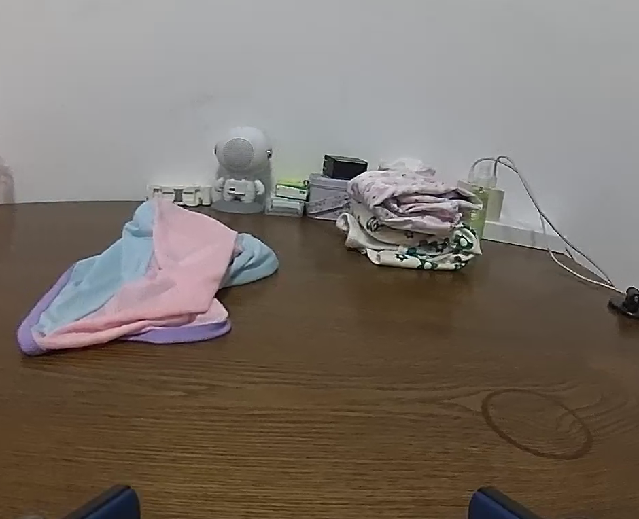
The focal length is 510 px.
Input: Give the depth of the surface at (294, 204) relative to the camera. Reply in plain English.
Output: The surface at (294, 204) sits 77.2 cm from the camera.
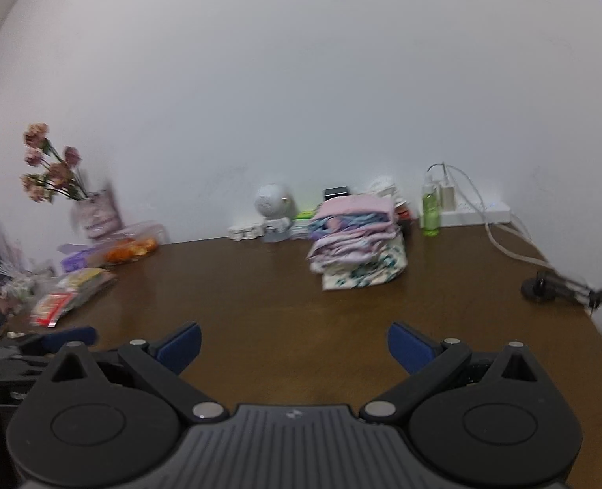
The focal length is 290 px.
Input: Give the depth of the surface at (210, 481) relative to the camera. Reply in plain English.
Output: The surface at (210, 481) sits 3.4 cm from the camera.
